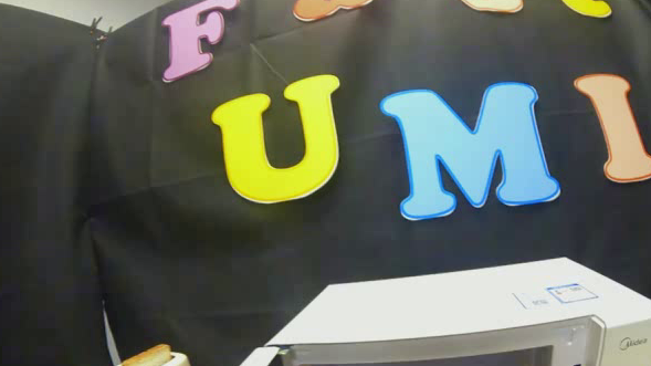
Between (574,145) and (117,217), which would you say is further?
(117,217)

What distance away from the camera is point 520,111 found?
0.678m

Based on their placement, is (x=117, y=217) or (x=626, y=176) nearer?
(x=626, y=176)

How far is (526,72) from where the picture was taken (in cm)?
68.7

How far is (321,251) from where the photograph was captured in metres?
0.742

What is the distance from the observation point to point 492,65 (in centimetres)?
70.9

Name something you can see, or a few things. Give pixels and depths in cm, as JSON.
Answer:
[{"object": "white microwave", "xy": [497, 337], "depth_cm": 24.8}]

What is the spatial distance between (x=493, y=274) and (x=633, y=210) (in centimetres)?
47.1

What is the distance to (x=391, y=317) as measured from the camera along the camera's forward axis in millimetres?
335

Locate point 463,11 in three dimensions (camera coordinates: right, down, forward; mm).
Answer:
(319, -500, 745)

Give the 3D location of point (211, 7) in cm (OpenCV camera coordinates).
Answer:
(-33.1, -63.3, 94.0)

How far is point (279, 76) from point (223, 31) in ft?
0.890

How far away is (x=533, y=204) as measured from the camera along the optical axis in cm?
64.8

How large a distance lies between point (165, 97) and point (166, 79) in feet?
0.250

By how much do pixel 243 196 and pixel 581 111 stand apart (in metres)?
0.790

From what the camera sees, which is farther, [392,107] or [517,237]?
[392,107]

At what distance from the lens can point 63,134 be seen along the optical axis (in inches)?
32.89

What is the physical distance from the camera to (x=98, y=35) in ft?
3.252
